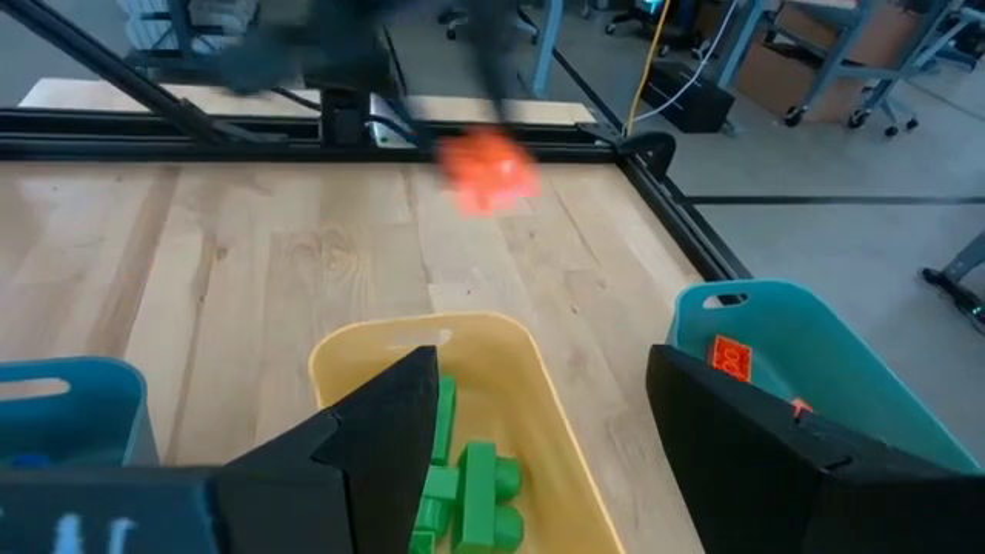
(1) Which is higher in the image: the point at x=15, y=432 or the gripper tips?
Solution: the gripper tips
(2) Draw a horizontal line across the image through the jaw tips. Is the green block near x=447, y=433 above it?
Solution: no
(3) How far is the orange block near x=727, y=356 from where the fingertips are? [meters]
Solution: 0.365
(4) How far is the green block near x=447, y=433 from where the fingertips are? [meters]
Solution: 0.230
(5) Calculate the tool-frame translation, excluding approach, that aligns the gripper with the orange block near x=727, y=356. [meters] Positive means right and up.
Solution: [0.186, -0.153]
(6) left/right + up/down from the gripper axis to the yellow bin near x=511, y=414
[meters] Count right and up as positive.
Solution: [0.001, -0.161]
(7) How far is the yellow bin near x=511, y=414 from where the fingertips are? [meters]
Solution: 0.260
